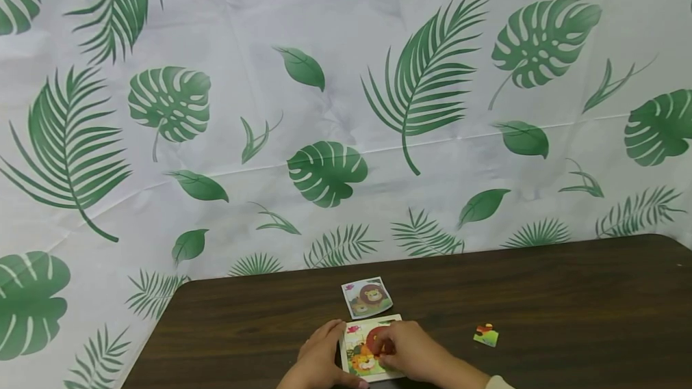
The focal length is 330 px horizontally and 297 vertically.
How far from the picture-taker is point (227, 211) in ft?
2.090

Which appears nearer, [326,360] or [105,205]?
[326,360]

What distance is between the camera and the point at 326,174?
2.006 ft

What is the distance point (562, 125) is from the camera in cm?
58.6

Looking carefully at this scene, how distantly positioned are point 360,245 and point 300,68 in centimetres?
39.7

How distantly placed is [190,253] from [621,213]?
88.2 centimetres

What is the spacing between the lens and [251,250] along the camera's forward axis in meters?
0.682

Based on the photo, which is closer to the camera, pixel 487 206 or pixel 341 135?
pixel 341 135

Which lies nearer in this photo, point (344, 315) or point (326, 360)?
point (326, 360)

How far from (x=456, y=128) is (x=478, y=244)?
0.932ft

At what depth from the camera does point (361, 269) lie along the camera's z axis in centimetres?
69.2

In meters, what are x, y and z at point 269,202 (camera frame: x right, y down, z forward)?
(-0.149, 0.016, 0.632)

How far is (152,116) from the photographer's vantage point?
53.9 cm

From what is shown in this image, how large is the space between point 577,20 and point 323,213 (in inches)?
20.89

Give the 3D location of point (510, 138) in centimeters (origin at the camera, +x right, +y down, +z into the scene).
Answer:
(29.1, -11.1, 59.3)

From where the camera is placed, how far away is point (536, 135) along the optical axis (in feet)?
1.939

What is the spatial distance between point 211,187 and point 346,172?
0.254 meters

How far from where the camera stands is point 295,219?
655mm

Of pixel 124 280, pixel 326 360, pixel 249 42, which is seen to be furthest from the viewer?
pixel 124 280

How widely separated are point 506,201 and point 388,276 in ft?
0.932

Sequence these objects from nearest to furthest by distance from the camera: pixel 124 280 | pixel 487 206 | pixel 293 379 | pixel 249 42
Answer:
pixel 293 379 < pixel 249 42 < pixel 124 280 < pixel 487 206

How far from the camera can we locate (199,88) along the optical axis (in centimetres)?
52.2

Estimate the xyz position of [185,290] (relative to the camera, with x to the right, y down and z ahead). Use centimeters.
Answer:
(-34.3, 22.9, 68.4)
